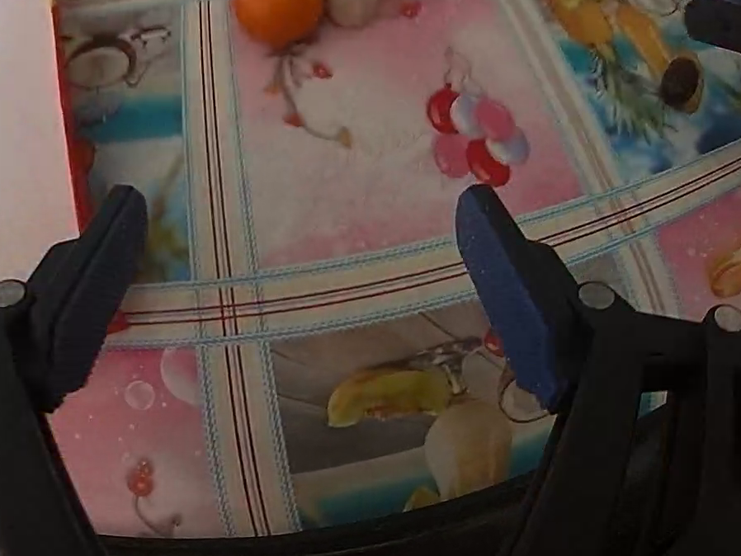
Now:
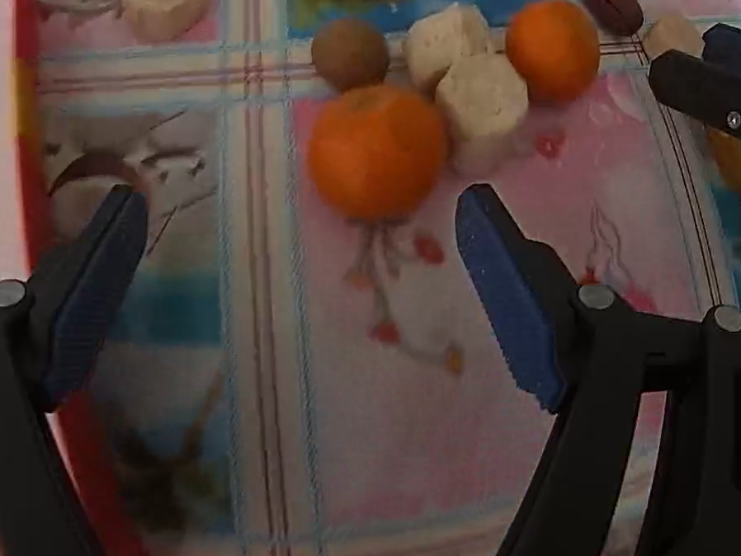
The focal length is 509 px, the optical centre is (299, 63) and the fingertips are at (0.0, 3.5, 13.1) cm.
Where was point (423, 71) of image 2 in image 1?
out of view
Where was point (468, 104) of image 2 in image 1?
out of view
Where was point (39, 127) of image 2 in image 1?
[59, 25]
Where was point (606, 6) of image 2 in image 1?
out of view
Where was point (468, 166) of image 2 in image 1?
[343, 17]
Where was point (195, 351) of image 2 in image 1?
[162, 142]
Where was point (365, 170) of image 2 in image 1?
[267, 4]
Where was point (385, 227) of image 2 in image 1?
[291, 57]
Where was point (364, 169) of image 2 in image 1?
[266, 4]
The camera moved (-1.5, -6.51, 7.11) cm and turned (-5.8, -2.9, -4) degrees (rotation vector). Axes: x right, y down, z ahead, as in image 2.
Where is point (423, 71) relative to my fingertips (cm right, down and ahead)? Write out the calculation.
Match in image 1: out of view, so can't triangulate
Estimated depth ≈ 13.8 cm
Right of the camera = (x − centre x) × depth ÷ focal length = (423 − 299) × 13.8 ÷ 509 = 3.4 cm
Down from the camera = (y − centre y) × depth ÷ focal length = (71 − 63) × 13.8 ÷ 509 = 0.2 cm
From the fingertips = (right, down, depth) − fingertips = (3.4, 0.2, 13.8) − (0.0, 3.5, 13.1) = (3.4, -3.3, 0.7) cm
Between the fingers? no
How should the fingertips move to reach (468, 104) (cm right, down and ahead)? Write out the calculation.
Match in image 1: out of view, so can't triangulate
Estimated depth ≈ 12.1 cm
Right of the camera ≈ 4.2 cm
Down from the camera ≈ 1.0 cm
From the fingertips = (right, down, depth) − fingertips = (4.2, 1.0, 12.1) − (0.0, 3.5, 13.1) = (4.2, -2.5, -1.0) cm
Between the fingers? no
